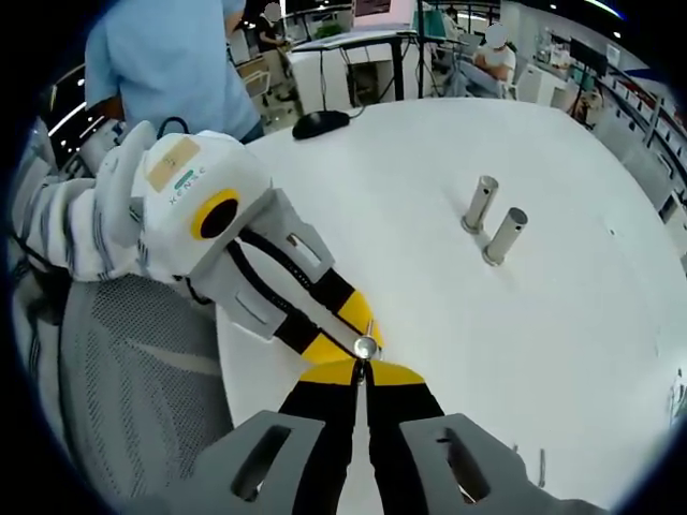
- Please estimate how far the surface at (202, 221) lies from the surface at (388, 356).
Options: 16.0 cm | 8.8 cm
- 16.0 cm
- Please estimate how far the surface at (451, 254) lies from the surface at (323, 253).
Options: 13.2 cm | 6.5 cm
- 13.2 cm
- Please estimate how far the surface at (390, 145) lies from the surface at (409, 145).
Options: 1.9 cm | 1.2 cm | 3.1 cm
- 3.1 cm
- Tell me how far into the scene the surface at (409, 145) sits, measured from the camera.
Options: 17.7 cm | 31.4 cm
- 31.4 cm
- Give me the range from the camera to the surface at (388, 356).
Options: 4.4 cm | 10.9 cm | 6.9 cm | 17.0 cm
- 17.0 cm
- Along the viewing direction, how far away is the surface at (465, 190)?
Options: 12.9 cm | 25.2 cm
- 25.2 cm
